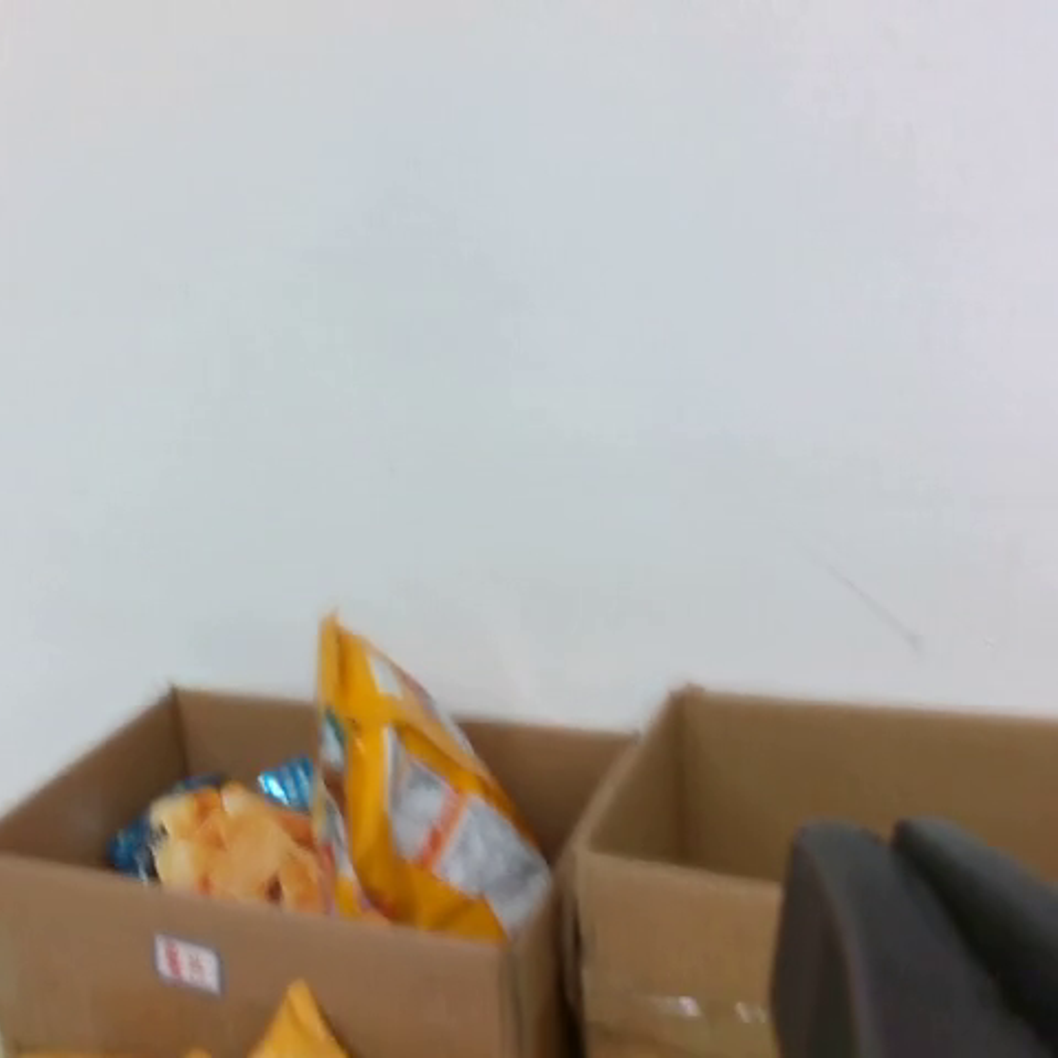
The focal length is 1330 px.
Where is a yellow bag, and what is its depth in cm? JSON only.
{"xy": [424, 838], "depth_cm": 62.5}
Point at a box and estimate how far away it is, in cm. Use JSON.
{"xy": [76, 942], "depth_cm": 67.0}
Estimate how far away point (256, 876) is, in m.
0.766
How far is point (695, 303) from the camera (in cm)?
65.8
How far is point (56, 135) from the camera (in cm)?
79.3
